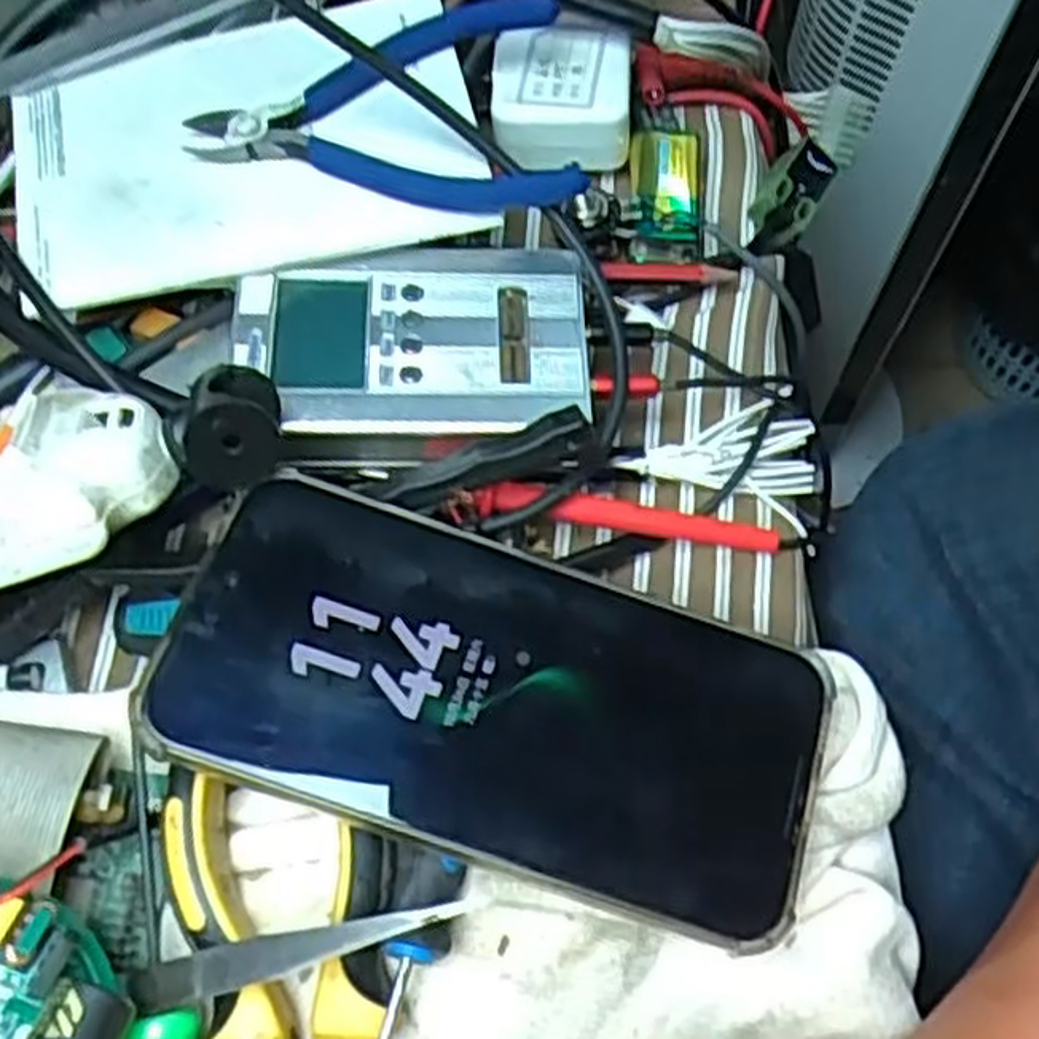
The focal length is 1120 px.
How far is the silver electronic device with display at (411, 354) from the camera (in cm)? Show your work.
Edge pixels: (230, 342), (586, 342)
True span across the view ≈ 10.5 cm
Span in pixels = 586 − 230 = 356 px
Distance = focal length × true span ÷ span in pixels = 1120 × 10.5 ÷ 356 = 33.0 cm
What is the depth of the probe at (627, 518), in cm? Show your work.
Edge pixels: (470, 495), (781, 536)
True span across the view ≈ 9.3 cm
Span in pixels = √((781 − 470)² + (536 − 495)²) = 314 px
Distance = focal length × true span ÷ span in pixels = 1120 × 9.3 ÷ 314 = 33.2 cm
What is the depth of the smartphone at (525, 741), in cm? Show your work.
Edge pixels: (180, 604), (810, 815)
True span across the view ≈ 16.6 cm
Span in pixels = √((810 − 180)² + (815 − 604)²) = 664 px
Distance = focal length × true span ÷ span in pixels = 1120 × 16.6 ÷ 664 = 28.0 cm
